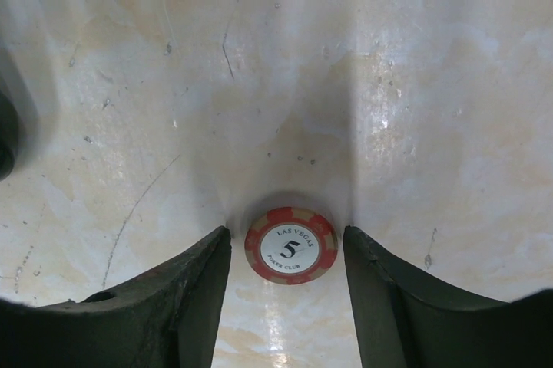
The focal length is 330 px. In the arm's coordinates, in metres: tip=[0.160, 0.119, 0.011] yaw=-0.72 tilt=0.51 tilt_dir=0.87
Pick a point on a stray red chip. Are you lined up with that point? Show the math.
Stray red chip: pixel (291, 245)
Spot straight below the gripper: (288, 231)
Gap right in the picture ≈ 0.001 m
Gap up in the picture ≈ -0.004 m
Picture right, in the arm's axes = (cos(yaw), sin(yaw)) = (cos(-0.72), sin(-0.72)) = (0.752, -0.659)
Picture up, in the arm's axes = (-sin(yaw), cos(yaw)) = (0.659, 0.752)
Move = gap right · picture right + gap up · picture up = 0.001 · (0.752, -0.659) + (-0.004) · (0.659, 0.752) = (-0.002, -0.004) m
Target = tip + move = (0.160, 0.119) + (-0.002, -0.004) = (0.158, 0.115) m
Length of the move = √((-0.002)² + (-0.004)²) = 0.004 m
Lined up (within 0.02 m)? 0.004 < 0.02, so yes
